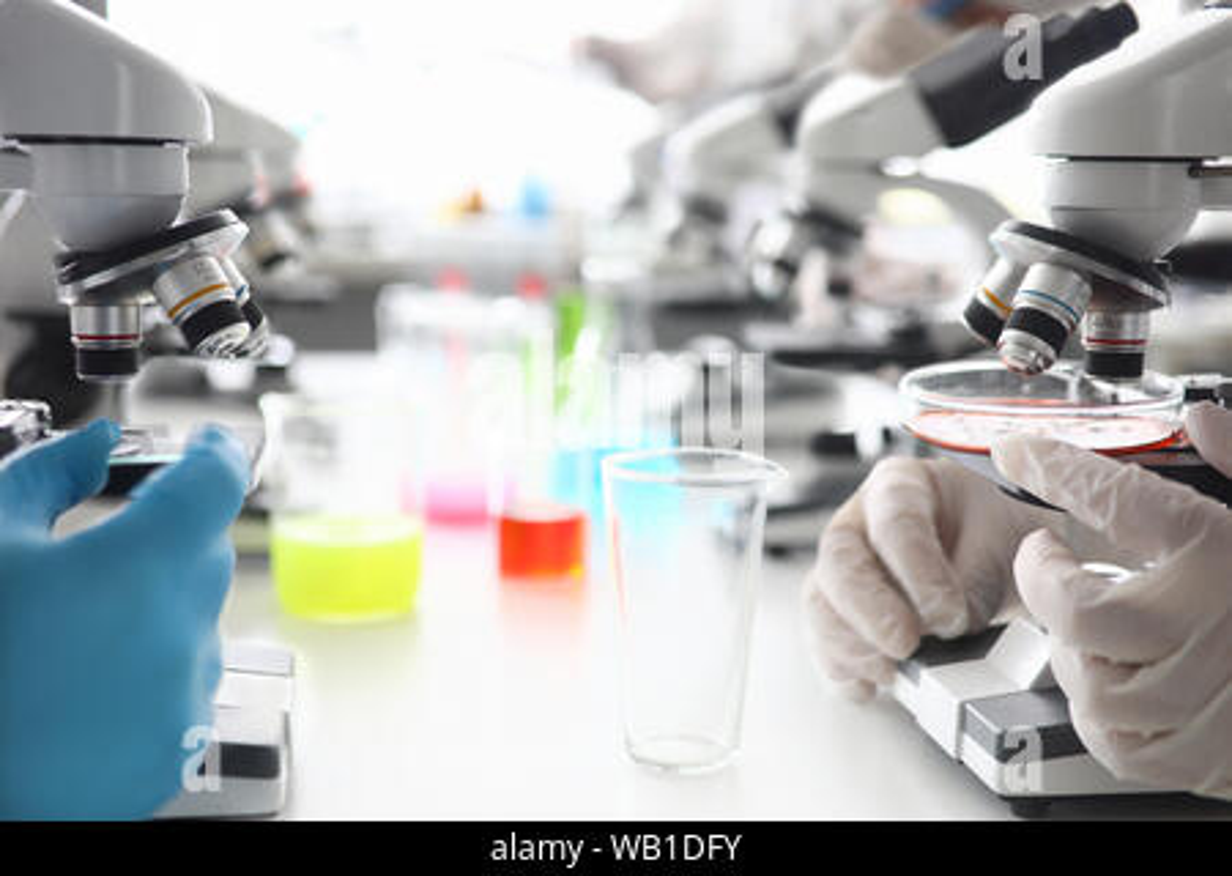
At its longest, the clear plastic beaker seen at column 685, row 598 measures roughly 10.3 centimeters.
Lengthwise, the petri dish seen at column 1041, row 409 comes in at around 9.5 centimeters.
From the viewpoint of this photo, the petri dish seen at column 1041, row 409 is 72.8 centimeters away.
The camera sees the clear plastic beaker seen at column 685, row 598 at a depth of 66.4 centimeters.
